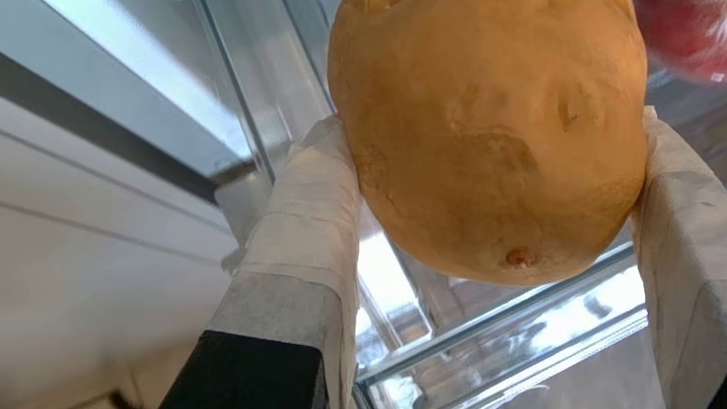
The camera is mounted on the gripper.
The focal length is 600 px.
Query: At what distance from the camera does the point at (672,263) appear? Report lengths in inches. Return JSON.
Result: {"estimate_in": 3.4}
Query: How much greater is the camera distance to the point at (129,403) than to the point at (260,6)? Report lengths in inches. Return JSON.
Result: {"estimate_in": 34.0}
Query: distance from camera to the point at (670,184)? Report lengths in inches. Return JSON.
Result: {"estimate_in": 3.7}
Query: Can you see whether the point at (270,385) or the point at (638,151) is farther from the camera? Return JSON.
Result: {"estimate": "point at (638,151)"}
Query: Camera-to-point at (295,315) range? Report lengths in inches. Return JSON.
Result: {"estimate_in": 3.1}
